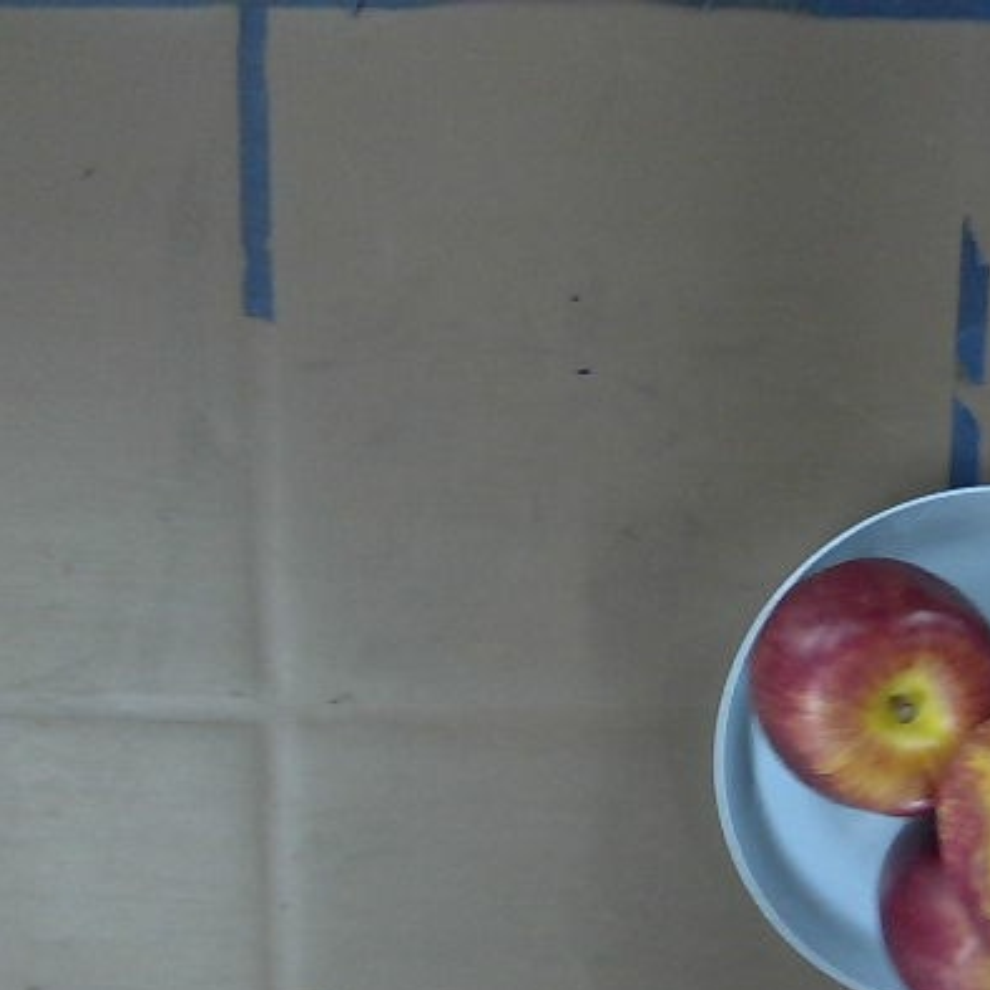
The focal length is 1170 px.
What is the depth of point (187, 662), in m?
0.404
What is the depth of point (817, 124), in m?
0.374
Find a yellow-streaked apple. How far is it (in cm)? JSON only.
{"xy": [875, 664], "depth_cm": 32.7}
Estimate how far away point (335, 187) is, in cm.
38.1
